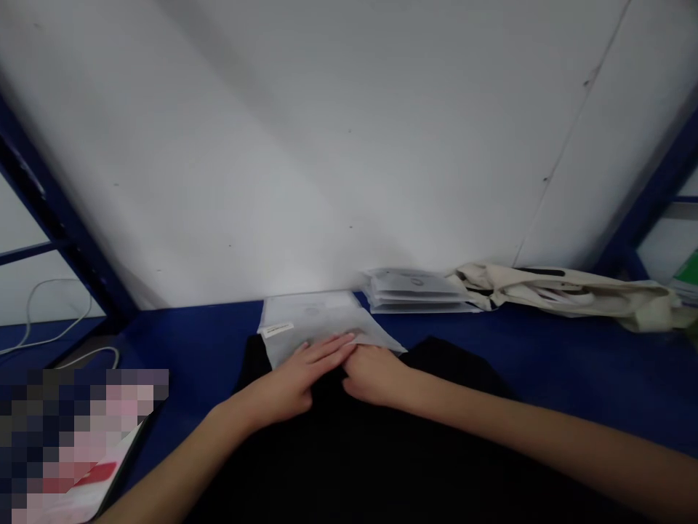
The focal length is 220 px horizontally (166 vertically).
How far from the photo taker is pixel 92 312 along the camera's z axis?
36.9 centimetres

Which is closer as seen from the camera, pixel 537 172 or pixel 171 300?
pixel 171 300

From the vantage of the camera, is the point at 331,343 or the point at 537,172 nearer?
the point at 331,343

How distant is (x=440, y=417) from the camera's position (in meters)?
0.22

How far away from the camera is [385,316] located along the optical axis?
1.403 feet

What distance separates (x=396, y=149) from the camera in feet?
1.34

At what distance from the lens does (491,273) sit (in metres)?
0.51

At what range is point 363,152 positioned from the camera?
0.39 m

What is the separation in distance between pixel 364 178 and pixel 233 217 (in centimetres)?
26.1

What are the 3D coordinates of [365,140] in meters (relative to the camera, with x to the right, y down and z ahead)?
(0.025, -0.271, 0.385)

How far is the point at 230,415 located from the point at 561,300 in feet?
1.93

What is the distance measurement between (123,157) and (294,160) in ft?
0.90

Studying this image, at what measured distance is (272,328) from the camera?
13.98 inches

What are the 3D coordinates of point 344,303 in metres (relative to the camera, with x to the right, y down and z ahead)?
(-0.014, 0.112, 0.476)

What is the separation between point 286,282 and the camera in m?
0.49

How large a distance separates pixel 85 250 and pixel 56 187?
14.2 centimetres

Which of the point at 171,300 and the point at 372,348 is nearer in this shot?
the point at 372,348

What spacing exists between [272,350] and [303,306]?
15.9 cm

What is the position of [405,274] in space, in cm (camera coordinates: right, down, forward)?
(11.4, 3.6, 51.2)

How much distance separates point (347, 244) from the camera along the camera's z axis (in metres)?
0.48

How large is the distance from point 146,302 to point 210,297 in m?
0.14
